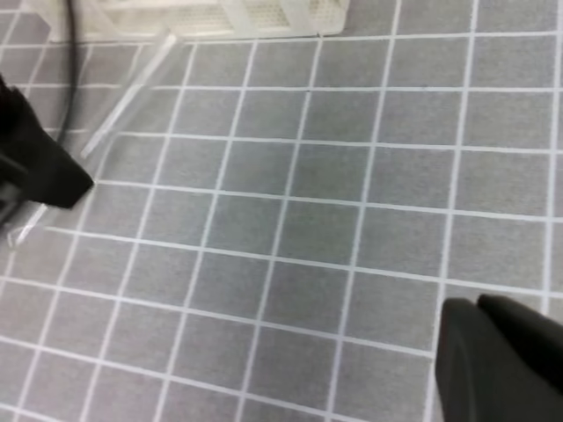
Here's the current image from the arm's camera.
Question: For the point at (526, 257) and the point at (134, 330), whose distance to the camera is larger?
Answer: The point at (134, 330).

Question: For the point at (539, 218) and the point at (89, 336), whose distance to the camera is larger?
Answer: The point at (89, 336).

Question: please estimate depth for the point at (359, 266)
A rough figure will do.
Answer: 296mm.

Question: I need to know: is the point at (201, 353) over 500mm from the camera?
Answer: No.

Question: what depth is the point at (316, 363) at
A rough figure will do.
Answer: 285mm.

Question: What is the direct line distance between the point at (201, 353) and the point at (359, 266)? A rough figure will do.
Answer: 102mm.

